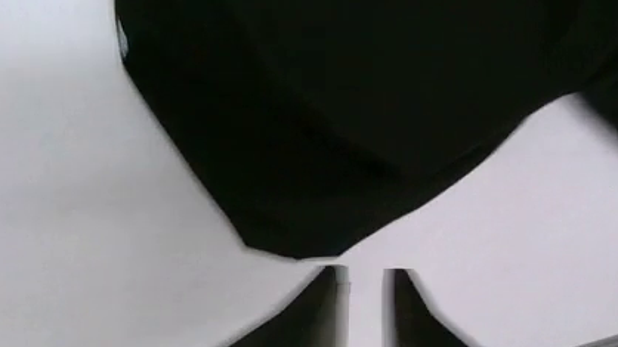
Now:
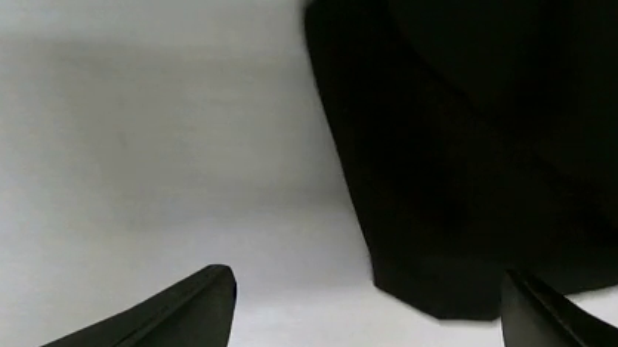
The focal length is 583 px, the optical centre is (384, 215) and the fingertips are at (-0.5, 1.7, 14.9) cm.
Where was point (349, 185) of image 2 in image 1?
[190, 165]
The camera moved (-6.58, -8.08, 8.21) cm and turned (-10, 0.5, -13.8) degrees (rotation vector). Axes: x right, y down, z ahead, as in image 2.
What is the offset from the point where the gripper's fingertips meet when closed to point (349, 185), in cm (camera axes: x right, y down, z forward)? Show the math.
Same point in image 1: (190, 165)
Lens distortion: small
Corrected for the turn = (190, 165) rotated by (10, -0.5, 13.8) degrees = (208, 12)
Shift in y = 12 - 185 = -173 px
Pixels from centre = 12 - 215 = -203 px
Depth = (focal length × move down - pixels from centre × move ahead) / shift = (583 × (-8.08) - (-203) × 8.21) / (-173) = (-4710.64 - (-1666.63)) / (-173) = -3044.01 / (-173) = 17.6 cm
Right of the camera = (x - centre x) × depth / focal length = (349 - 384) × 17.6 / 583 = -1.1 cm
Down from the camera = (y - centre y) × depth / focal length = (185 - 215) × 17.6 / 583 = -0.9 cm
From the fingertips = (right, down, depth) - fingertips = (-1.1, -0.9, 17.6) - (-0.5, 1.7, 14.9) = (-0.6, -2.6, 2.7) cm
Would the fingertips close on that exact spot? no
